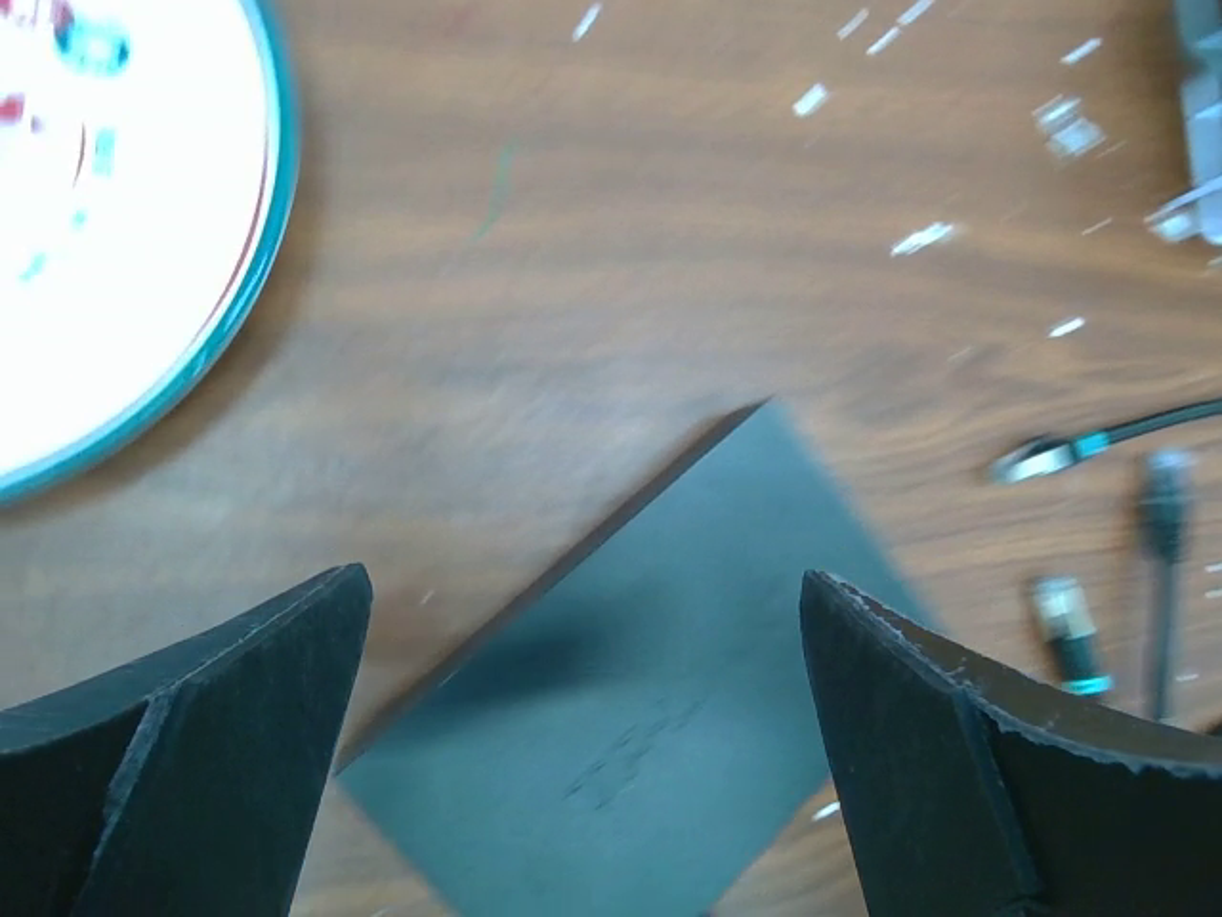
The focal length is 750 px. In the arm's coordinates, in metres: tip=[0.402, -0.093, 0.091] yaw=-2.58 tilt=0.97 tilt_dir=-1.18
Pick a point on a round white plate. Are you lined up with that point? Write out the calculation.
Round white plate: pixel (149, 113)
Going straight down, the gripper lands at: (528, 573)
Offset right in the image ≈ -0.106 m
Offset up in the image ≈ 0.123 m
Image right, in the arm's axes = (cos(yaw), sin(yaw)) = (cos(-2.58), sin(-2.58)) = (-0.846, -0.533)
Image up, in the arm's axes = (-sin(yaw), cos(yaw)) = (0.533, -0.846)
Move = offset right * image right + offset up * image up = -0.106 * (-0.846, -0.533) + 0.123 * (0.533, -0.846) = (0.155, -0.048) m
Goal = tip + move = (0.402, -0.093) + (0.155, -0.048) = (0.557, -0.141) m
Length of the move = sqrt(0.155^2 + (-0.048)^2) = 0.162 m
Lined up (within 0.02 m)? 0.162 >= 0.02, so no
